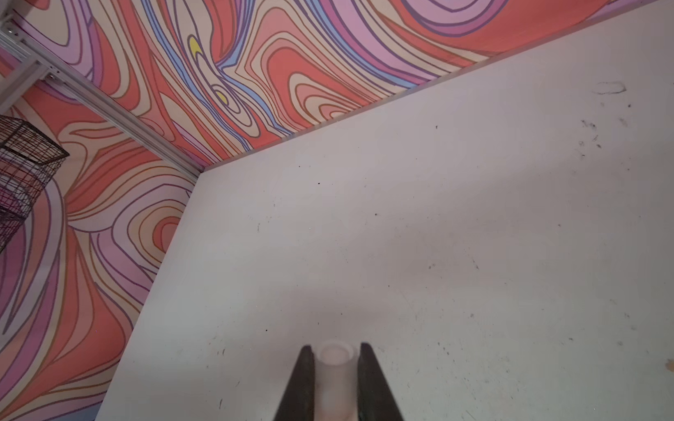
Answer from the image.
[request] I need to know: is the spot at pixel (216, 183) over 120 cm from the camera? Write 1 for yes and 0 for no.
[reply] 0
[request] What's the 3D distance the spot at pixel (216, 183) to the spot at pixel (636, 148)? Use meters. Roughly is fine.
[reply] 0.74 m
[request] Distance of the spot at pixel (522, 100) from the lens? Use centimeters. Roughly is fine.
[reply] 37 cm
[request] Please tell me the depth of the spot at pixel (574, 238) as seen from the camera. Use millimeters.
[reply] 273 mm
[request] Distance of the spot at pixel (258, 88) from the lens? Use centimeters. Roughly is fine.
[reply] 57 cm
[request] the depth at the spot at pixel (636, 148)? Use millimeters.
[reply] 281 mm
